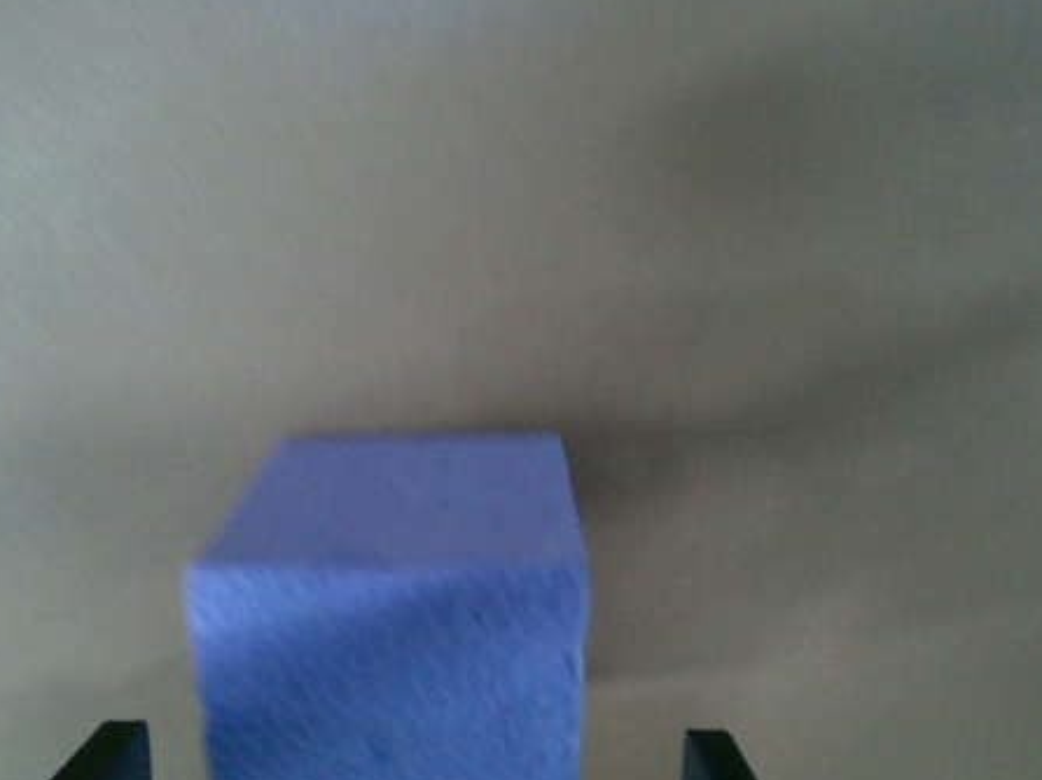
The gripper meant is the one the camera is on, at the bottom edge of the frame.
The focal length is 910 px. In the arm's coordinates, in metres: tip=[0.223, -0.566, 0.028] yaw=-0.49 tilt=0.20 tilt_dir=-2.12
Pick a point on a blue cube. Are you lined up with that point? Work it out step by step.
Blue cube: at (386, 601)
Going straight down, the gripper lands at: (417, 772)
Error right in the image ≈ 0.000 m
Error up in the image ≈ 0.047 m
Image right, in the arm's axes = (cos(yaw), sin(yaw)) = (cos(-0.49), sin(-0.49)) = (0.882, -0.471)
Image up, in the arm's axes = (-sin(yaw), cos(yaw)) = (0.471, 0.882)
Move = error right × image right + error up × image up = 0.000 × (0.882, -0.471) + 0.047 × (0.471, 0.882) = (0.022, 0.041) m
Target = tip + move = (0.223, -0.566) + (0.022, 0.041) = (0.245, -0.525) m
Length of the move = √(0.022² + 0.041²) = 0.047 m
Lined up (within 0.02 m)? 0.047 ≥ 0.02, so no
